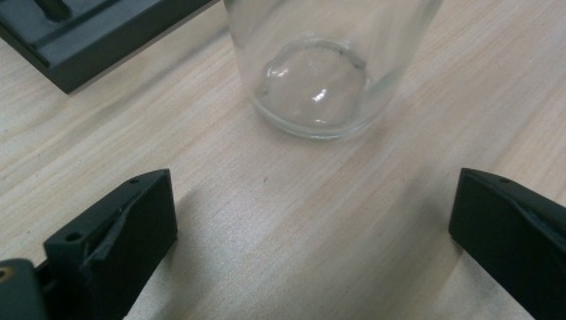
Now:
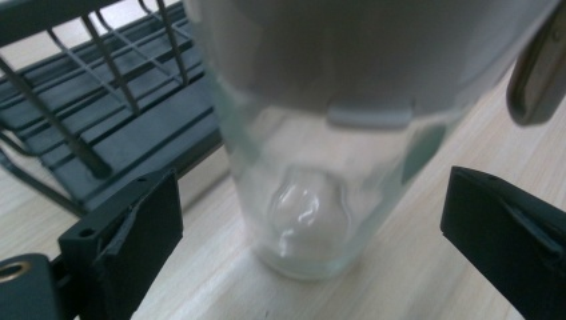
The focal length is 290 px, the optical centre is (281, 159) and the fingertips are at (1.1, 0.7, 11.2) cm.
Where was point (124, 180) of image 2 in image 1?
[89, 27]
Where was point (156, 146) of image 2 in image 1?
out of view
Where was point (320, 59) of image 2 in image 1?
out of view
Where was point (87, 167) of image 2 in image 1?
[38, 6]
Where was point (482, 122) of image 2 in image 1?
out of view
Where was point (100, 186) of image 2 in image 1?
[57, 29]
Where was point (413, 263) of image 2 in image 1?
[449, 130]
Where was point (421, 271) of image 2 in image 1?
[459, 138]
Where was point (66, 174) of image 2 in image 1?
[10, 12]
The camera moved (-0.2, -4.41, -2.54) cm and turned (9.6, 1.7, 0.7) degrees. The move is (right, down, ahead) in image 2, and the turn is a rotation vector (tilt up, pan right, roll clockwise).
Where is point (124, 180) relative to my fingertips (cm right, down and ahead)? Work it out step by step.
Match in image 1: (89, 27)
Lens distortion: small
With the camera's turn undone = (89, 27) rotated by (-9.6, -1.7, -0.7) degrees = (87, 82)
Shift in y = 82 - 180 = -98 px
Pixels from centre = 82 - 159 = -77 px
Depth = (focal length * move down - pixels from centre * move ahead) / shift = (290 * (-4.41) - (-77) * (-2.54)) / (-98) = (-1278.9 - 195.58) / (-98) = -1474.48 / (-98) = 15.0 cm
Right of the camera = (x - centre x) * depth / focal length = (124 - 281) * 15.0 / 290 = -8.1 cm
Down from the camera = (y - centre y) * depth / focal length = (180 - 159) * 15.0 / 290 = 1.1 cm
Offset = (right, down, depth) - fingertips = (-8.1, 1.1, 15.0) - (1.1, 0.7, 11.2) = (-9.2, 0.4, 3.8) cm
Would the fingertips close on that exact spot? no
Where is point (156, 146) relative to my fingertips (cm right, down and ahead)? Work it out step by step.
Match in image 1: out of view, so can't triangulate
Depth by eye ≈ 15.7 cm
Right of the camera = (x - centre x) * depth / focal length = (156 - 281) * 15.7 / 290 = -6.8 cm
Down from the camera = (y - centre y) * depth / focal length = (146 - 159) * 15.7 / 290 = -0.7 cm
Offset = (right, down, depth) - fingertips = (-6.8, -0.7, 15.7) - (1.1, 0.7, 11.2) = (-7.9, -1.4, 4.5) cm
Would the fingertips close on that exact spot? no
